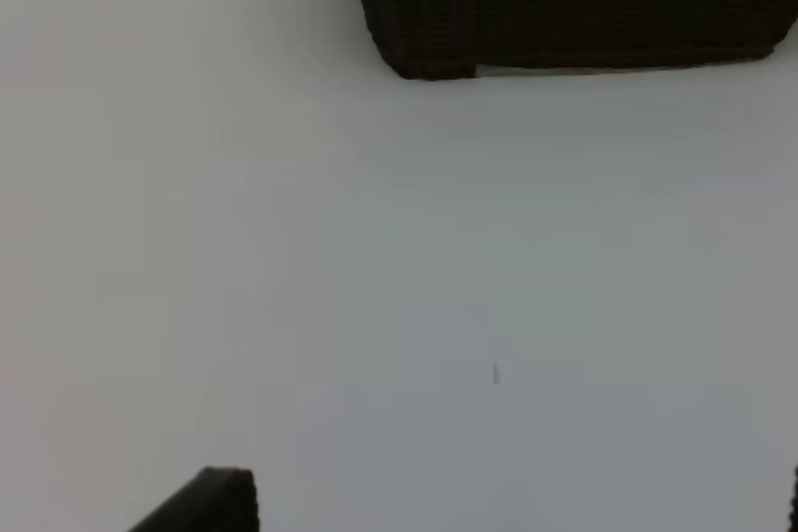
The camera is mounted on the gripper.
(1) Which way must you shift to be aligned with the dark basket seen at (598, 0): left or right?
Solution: Right, I think.
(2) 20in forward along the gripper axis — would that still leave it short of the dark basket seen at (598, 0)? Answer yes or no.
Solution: No
